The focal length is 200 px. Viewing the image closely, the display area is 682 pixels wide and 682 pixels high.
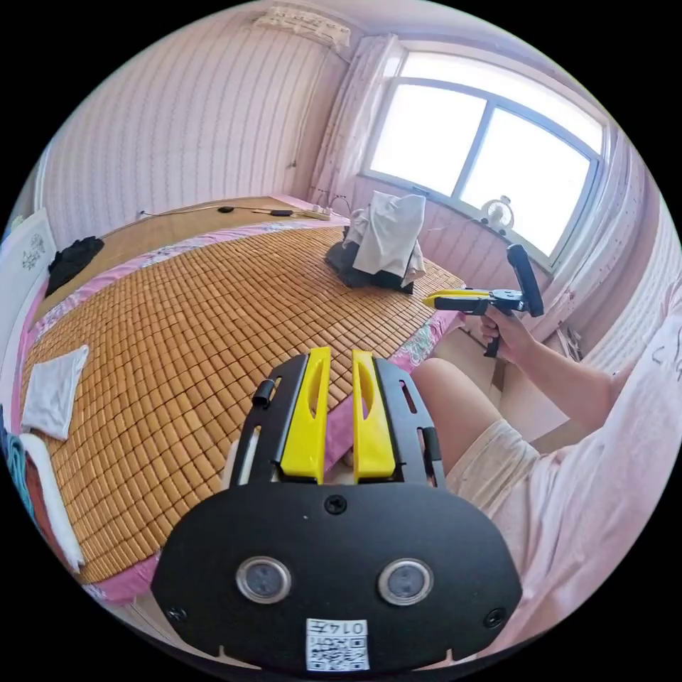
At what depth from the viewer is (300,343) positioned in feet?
1.43

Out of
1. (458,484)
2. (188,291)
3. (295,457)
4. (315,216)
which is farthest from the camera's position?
(315,216)

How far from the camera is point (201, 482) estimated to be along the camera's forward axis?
0.686 feet

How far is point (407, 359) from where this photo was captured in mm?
505

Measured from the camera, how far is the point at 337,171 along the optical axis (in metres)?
1.52

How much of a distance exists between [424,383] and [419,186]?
1902 mm

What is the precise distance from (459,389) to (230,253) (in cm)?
84.8

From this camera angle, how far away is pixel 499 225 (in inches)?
42.17

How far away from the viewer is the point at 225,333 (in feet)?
1.32

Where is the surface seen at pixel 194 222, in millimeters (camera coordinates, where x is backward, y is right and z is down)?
(-833, -876, -733)

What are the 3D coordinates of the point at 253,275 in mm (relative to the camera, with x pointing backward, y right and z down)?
(-577, -290, -232)

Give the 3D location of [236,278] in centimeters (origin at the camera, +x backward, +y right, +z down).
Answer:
(-54.6, -33.0, -21.3)

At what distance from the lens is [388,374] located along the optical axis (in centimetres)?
10.0

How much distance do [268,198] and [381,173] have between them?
115.0cm

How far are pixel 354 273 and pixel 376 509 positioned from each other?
698mm

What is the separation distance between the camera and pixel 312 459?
63 millimetres

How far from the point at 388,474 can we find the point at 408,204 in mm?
755

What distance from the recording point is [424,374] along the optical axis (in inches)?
17.78

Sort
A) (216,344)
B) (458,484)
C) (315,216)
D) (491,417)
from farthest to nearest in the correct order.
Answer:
(315,216)
(216,344)
(491,417)
(458,484)

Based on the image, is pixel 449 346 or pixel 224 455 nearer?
pixel 224 455

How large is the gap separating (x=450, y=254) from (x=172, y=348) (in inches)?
72.90

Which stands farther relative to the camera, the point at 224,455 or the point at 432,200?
the point at 432,200

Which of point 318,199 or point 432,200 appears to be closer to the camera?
point 432,200
